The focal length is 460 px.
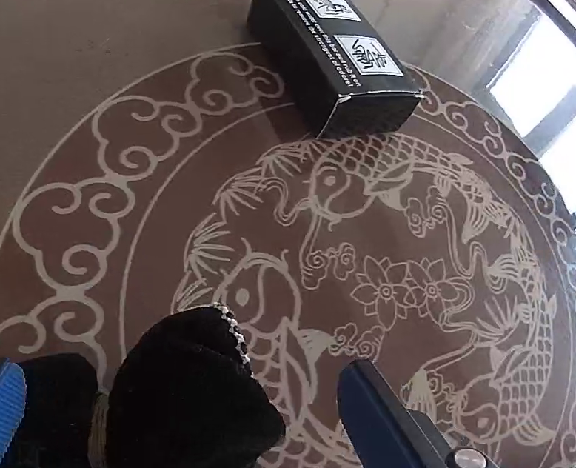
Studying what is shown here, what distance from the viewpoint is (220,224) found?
0.655 ft

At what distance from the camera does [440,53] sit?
1.119 feet

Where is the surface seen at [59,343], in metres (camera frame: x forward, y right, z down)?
(0.153, -0.085, 0.042)

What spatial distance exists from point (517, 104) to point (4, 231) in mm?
385

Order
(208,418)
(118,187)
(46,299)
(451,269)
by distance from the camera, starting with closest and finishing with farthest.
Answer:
(208,418) → (46,299) → (118,187) → (451,269)

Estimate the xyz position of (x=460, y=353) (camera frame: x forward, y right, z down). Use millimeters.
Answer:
(211, 88, 57)

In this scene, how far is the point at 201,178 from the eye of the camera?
8.18 inches

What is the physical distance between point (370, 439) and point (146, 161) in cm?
16.0

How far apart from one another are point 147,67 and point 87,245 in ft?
0.37

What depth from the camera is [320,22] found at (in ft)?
0.80

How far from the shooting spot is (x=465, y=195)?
0.26 m

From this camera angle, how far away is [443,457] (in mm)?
77

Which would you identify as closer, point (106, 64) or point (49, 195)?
point (49, 195)

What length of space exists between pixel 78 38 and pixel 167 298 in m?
0.17

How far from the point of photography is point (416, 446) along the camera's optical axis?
0.08m

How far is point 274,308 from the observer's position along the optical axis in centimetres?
19.0

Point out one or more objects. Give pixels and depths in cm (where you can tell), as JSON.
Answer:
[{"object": "black velvet bow", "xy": [144, 432]}, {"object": "black box", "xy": [332, 58], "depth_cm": 22.9}]

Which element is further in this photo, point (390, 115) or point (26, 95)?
point (390, 115)
